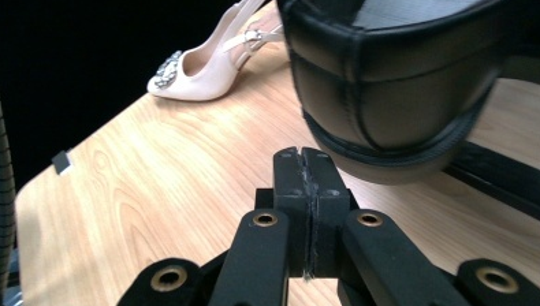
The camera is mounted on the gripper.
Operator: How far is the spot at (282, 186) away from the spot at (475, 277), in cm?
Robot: 5.1 centimeters
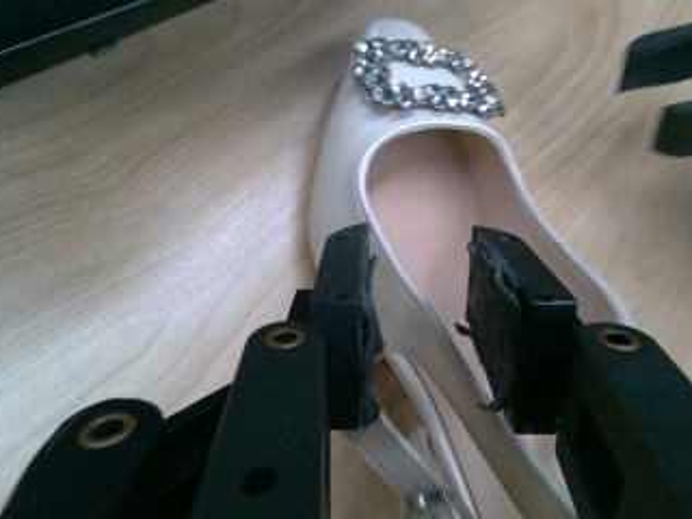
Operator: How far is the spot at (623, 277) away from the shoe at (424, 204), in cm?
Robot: 12.0 centimeters
